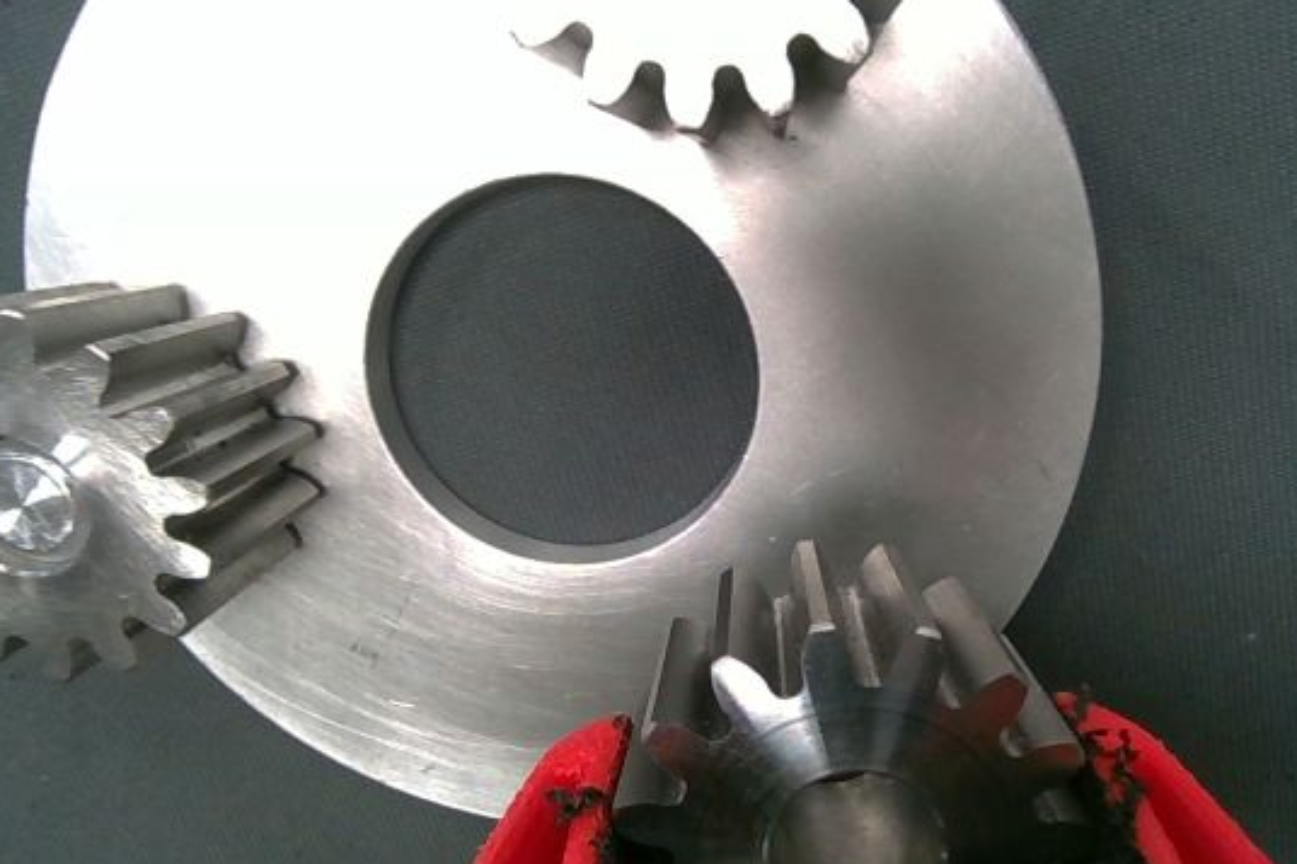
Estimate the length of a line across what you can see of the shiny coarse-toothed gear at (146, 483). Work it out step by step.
True size ≈ 4.1 cm
Edge pixels: (146, 289), (146, 628)
Size in pixels = 628 - 289 = 339 px
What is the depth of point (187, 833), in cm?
14.9
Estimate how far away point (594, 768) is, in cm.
8.3
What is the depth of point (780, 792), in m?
0.079
